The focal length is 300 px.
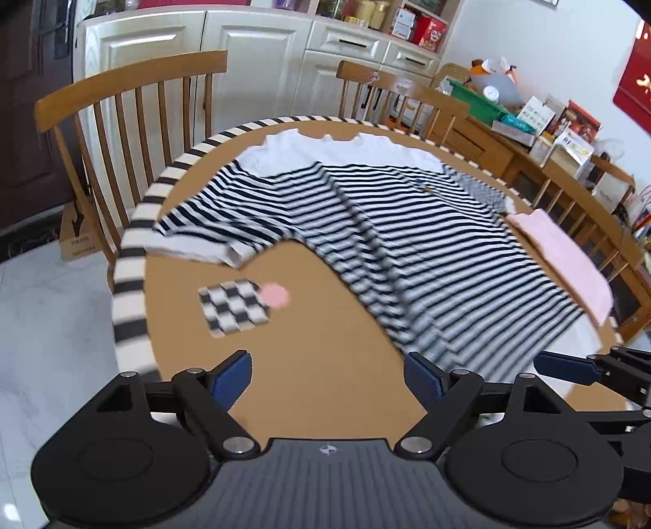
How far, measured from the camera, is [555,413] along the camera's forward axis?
0.065m

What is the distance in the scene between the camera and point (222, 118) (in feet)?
3.399

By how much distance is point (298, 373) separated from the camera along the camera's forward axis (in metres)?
0.248

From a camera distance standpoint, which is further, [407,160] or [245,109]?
[245,109]

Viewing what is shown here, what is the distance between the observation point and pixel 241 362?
125 mm

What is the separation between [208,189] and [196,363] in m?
0.229

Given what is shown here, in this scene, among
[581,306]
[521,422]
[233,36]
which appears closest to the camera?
[521,422]

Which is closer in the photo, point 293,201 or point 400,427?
point 400,427

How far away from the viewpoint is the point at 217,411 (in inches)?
2.91

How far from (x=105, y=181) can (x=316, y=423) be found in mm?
1161

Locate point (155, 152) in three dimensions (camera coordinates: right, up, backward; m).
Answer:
(-0.649, 0.500, -0.938)

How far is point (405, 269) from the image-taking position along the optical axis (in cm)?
35.4

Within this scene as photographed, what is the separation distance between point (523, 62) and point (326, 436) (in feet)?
5.538

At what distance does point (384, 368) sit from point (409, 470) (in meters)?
0.224

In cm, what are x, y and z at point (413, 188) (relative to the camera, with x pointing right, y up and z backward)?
(14.6, 16.7, -49.3)

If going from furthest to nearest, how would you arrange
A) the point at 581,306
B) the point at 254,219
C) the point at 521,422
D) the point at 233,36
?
the point at 233,36, the point at 581,306, the point at 254,219, the point at 521,422

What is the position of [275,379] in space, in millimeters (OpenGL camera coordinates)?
(-43, -77, -239)

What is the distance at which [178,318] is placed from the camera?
9.82 inches

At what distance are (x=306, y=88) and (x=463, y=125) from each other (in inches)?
26.70

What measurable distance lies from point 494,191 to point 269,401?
67.1 centimetres

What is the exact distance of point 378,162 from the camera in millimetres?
536

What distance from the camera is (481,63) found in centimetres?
104.4
